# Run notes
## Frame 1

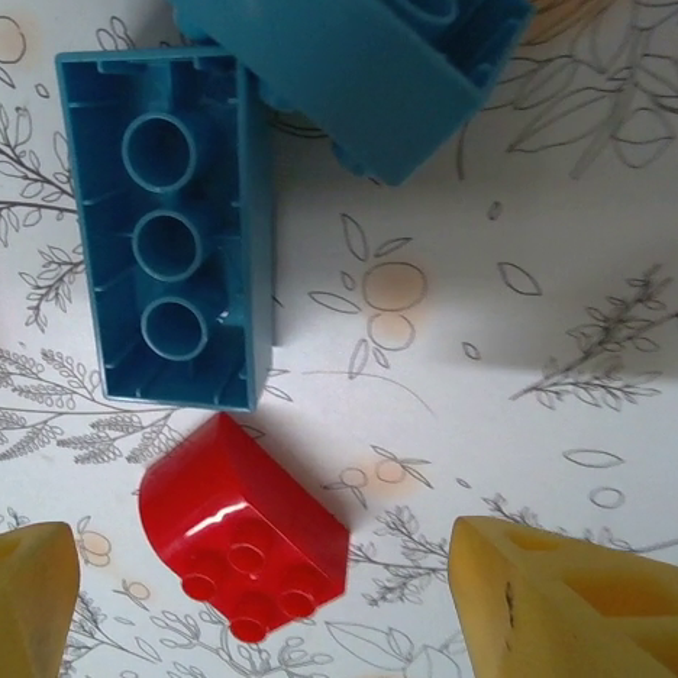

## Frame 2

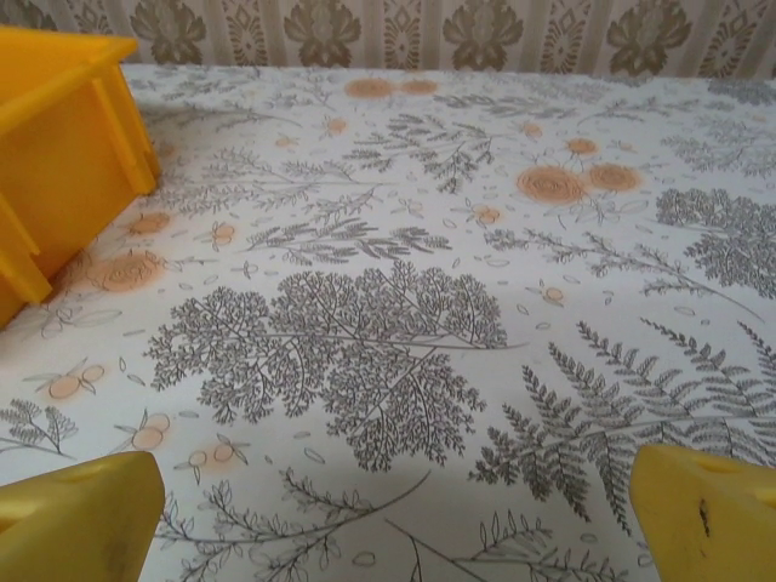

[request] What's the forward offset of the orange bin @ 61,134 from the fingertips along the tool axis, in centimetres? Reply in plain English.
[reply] That'd be 15.9cm.
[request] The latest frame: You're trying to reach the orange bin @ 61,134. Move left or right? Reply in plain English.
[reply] Left, judging by the image.
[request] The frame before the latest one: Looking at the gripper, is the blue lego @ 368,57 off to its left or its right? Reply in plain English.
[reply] Hmm, right.
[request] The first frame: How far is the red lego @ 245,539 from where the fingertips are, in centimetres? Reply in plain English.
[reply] 3.5cm in a straight line.
